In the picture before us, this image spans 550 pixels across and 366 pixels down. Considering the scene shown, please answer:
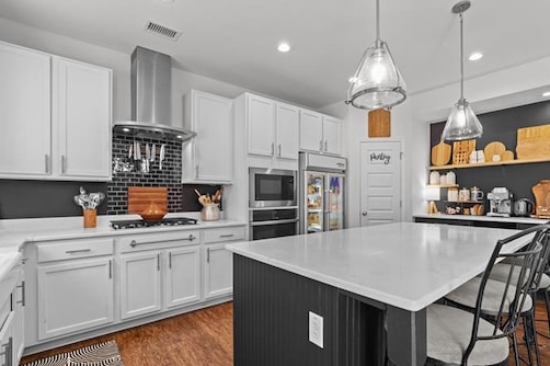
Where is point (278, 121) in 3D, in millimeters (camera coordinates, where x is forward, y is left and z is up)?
(3873, -56, 788)

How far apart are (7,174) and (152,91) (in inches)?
55.8

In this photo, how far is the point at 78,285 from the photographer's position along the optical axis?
2.37m

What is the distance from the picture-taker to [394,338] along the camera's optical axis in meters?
0.92

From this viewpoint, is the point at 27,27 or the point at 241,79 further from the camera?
the point at 241,79

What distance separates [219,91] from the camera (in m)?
3.97

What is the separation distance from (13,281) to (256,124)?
264 cm

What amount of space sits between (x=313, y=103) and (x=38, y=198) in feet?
12.6

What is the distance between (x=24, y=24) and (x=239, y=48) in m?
1.86

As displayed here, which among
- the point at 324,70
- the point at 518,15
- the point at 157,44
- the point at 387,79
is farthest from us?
the point at 324,70

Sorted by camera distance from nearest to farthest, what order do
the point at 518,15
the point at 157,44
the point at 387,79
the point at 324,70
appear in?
the point at 387,79 → the point at 518,15 → the point at 157,44 → the point at 324,70

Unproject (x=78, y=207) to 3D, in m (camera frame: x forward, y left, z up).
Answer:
(2.93, 1.88, -0.24)

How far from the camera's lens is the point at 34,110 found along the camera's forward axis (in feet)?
8.22

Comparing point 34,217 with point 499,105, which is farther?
point 499,105

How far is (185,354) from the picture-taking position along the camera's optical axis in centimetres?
222

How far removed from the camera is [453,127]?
250 cm

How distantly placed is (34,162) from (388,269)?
2779 mm

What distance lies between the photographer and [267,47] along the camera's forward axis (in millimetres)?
3069

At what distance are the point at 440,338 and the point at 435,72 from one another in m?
3.42

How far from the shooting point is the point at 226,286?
3245 millimetres

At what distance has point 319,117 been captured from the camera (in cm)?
438

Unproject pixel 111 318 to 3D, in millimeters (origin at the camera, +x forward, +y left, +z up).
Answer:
(2507, 1358, -1128)

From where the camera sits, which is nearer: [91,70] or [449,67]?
[91,70]
